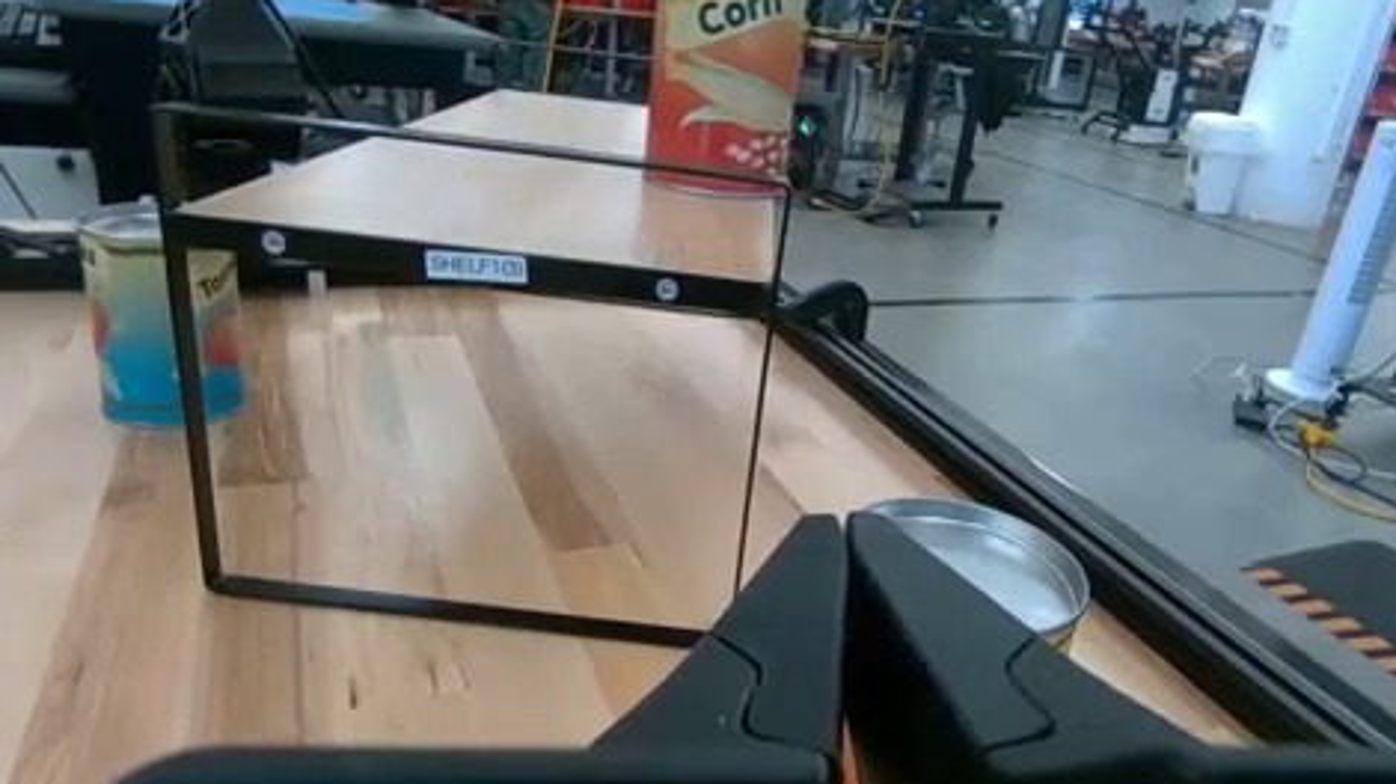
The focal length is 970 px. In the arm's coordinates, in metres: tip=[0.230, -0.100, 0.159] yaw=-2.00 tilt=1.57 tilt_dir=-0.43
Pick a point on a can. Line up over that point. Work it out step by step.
Can: at (726, 66)
Spot straight below the gripper: below the image
Gap right in the image ~ -0.026 m
Gap up in the image ~ 0.342 m
Image right, in the arm's axes = (cos(yaw), sin(yaw)) = (cos(-2.00), sin(-2.00)) = (-0.416, -0.909)
Image up, in the arm's axes = (-sin(yaw), cos(yaw)) = (0.909, -0.416)
Move = gap right * image right + gap up * image up = -0.026 * (-0.416, -0.909) + 0.342 * (0.909, -0.416) = (0.322, -0.119) m
New position = tip + move = (0.230, -0.100) + (0.322, -0.119) = (0.552, -0.219) m
Length of the move = sqrt(0.322**2 + (-0.119)**2) = 0.343 m
Lined up before moving (within 0.02 m)? 0.343 >= 0.02, so no
